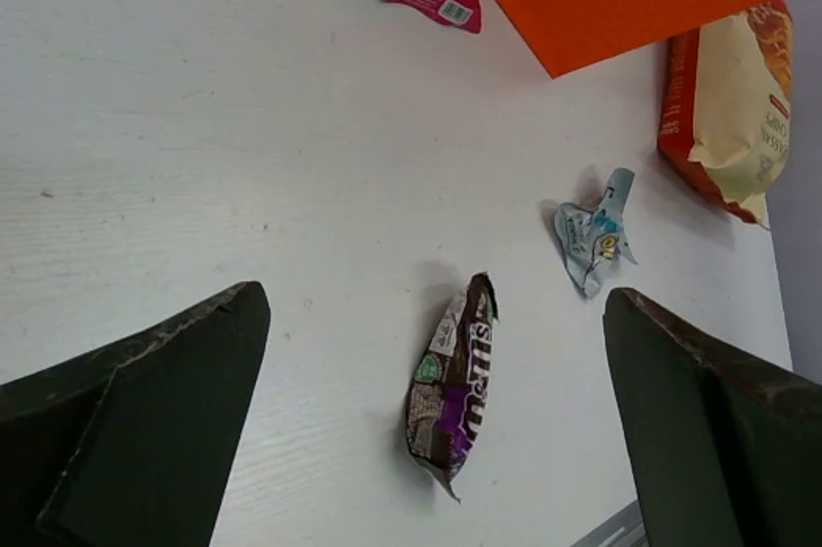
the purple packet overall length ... 0.111 m
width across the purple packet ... 0.044 m
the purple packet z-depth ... 0.350 m
